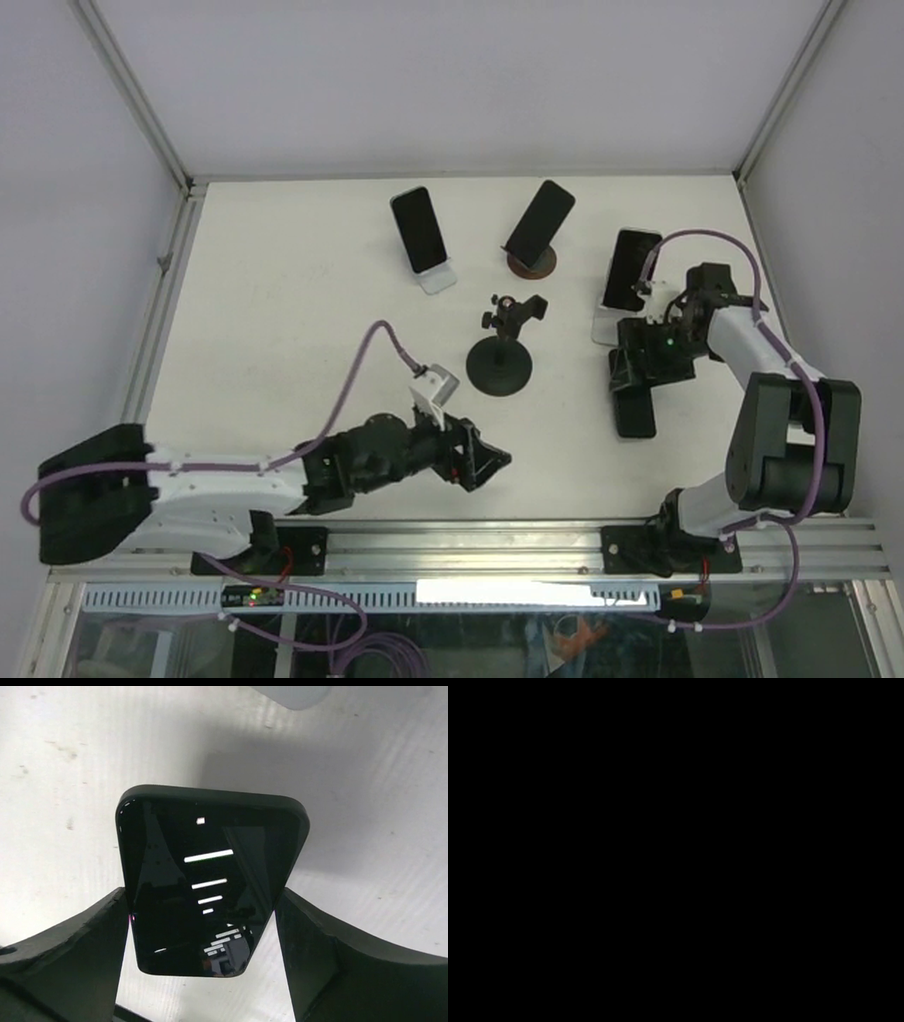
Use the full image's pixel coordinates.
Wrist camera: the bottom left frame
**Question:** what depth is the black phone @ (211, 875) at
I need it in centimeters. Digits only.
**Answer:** 12.9

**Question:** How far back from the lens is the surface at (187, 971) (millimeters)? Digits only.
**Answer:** 179

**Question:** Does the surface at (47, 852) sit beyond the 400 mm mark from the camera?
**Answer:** Nope

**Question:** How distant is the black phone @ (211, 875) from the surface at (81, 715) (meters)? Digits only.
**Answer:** 0.112

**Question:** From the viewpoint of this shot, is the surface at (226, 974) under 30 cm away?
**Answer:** Yep

